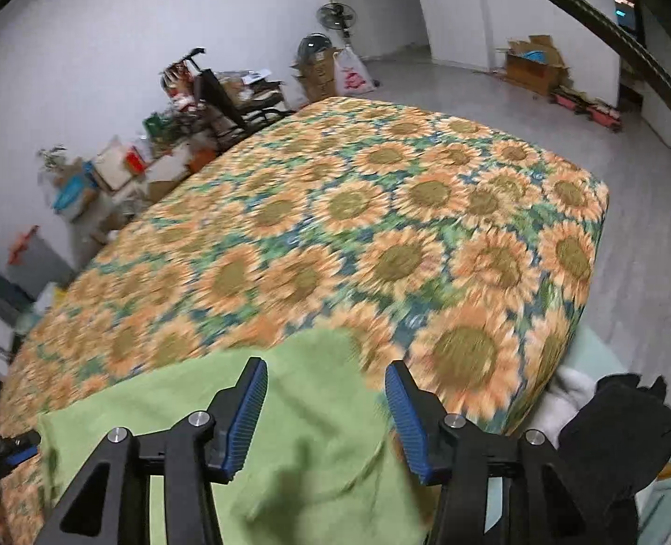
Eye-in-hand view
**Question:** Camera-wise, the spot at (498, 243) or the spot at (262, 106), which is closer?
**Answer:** the spot at (498, 243)

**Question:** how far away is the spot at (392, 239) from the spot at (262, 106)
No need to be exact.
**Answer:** around 2.00 m

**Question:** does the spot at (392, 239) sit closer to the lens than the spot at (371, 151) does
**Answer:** yes

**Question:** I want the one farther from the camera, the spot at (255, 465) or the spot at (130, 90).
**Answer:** the spot at (130, 90)

